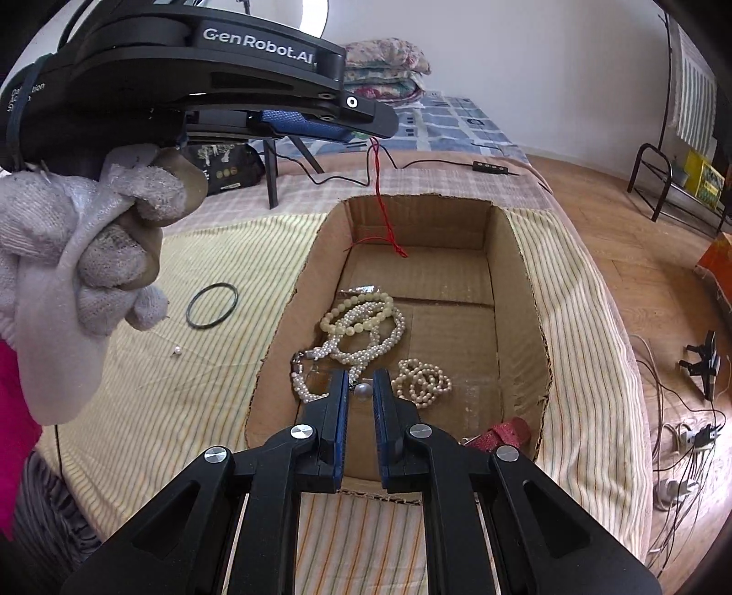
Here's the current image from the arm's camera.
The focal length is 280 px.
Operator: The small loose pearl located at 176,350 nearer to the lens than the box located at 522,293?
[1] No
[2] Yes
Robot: [1] No
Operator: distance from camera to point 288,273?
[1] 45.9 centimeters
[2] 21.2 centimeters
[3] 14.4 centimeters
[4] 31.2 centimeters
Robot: [4] 31.2 centimeters
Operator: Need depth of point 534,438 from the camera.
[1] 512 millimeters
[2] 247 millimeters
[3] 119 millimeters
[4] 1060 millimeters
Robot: [3] 119 millimeters
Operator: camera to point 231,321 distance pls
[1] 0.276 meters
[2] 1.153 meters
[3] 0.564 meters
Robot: [1] 0.276 meters
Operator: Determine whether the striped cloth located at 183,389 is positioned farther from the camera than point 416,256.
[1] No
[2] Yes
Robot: [1] No
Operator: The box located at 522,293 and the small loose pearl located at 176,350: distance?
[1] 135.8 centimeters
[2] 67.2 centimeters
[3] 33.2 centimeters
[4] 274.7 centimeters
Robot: [3] 33.2 centimeters
